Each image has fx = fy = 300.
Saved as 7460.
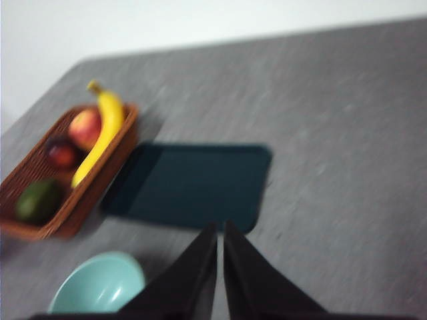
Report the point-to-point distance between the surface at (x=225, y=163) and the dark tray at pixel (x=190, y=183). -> about 65 mm
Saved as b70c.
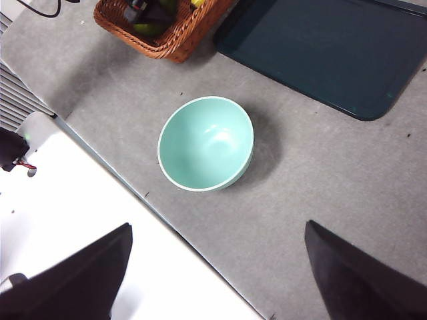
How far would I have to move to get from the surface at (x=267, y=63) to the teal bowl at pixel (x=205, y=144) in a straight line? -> about 142 mm
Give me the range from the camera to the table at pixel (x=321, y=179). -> about 350 mm
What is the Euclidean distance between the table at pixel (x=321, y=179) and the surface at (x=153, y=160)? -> about 230 mm
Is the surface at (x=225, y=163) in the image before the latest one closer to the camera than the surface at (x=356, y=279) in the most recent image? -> no
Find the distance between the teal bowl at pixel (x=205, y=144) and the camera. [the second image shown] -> about 404 mm
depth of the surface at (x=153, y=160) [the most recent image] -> about 434 mm
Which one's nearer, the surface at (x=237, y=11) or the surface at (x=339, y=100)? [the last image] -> the surface at (x=339, y=100)
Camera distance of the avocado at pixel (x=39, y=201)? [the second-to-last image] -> about 489 mm
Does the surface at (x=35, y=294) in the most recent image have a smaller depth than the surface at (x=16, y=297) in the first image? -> yes
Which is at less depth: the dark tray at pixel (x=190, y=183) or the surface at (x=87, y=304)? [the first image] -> the surface at (x=87, y=304)
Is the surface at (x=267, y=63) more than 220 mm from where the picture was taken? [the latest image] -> yes
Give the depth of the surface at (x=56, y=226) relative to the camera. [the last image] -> about 452 mm
